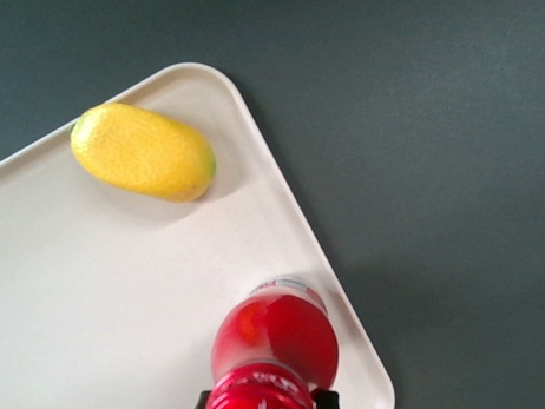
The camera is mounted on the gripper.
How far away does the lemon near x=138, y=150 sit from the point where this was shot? 249mm.
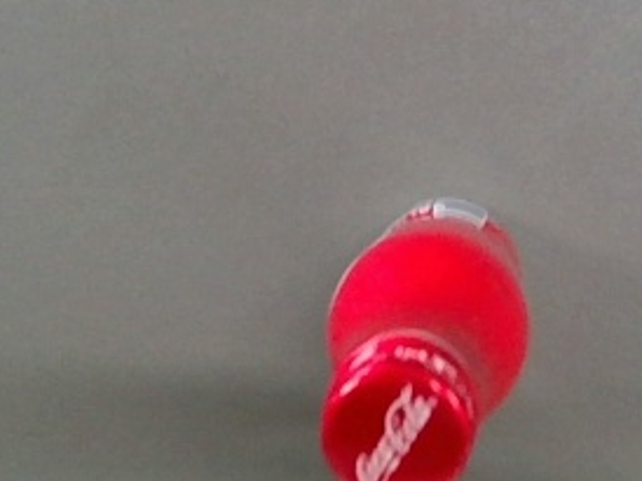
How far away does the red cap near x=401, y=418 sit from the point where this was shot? 148mm.
